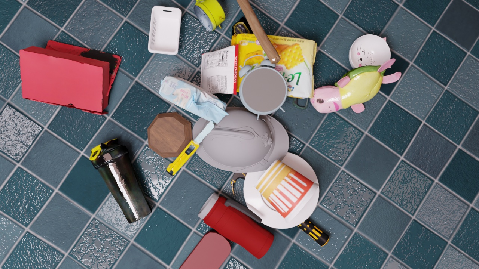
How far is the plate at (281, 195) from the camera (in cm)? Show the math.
Edge pixels: (287, 152), (287, 228)
Physical size across the view ≈ 20.6 cm
Size in pixels = 228 − 152 = 76 px
Focal length ≈ 340 px
Depth = focal length × physical size ÷ size in pixels = 340 × 20.6 ÷ 76 = 92.2 cm
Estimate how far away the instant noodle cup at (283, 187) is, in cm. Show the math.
Edge pixels: (266, 170), (306, 203)
Physical size across the view ≈ 13.2 cm
Size in pixels = √((306 − 266)² + (203 − 170)²) = 52 px
Depth = focal length × physical size ÷ size in pixels = 340 × 13.2 ÷ 52 = 86.3 cm
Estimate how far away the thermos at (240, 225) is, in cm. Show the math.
Edge pixels: (205, 202), (268, 250)
Physical size across the view ≈ 21.0 cm
Size in pixels = √((268 − 205)² + (250 − 202)²) = 79 px
Depth = focal length × physical size ÷ size in pixels = 340 × 21.0 ÷ 79 = 90.4 cm
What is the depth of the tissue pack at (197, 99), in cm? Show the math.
Edge pixels: (160, 82), (227, 115)
Physical size across the view ≈ 19.0 cm
Size in pixels = √((227 − 160)² + (115 − 82)²) = 75 px
Depth = focal length × physical size ÷ size in pixels = 340 × 19.0 ÷ 75 = 86.1 cm
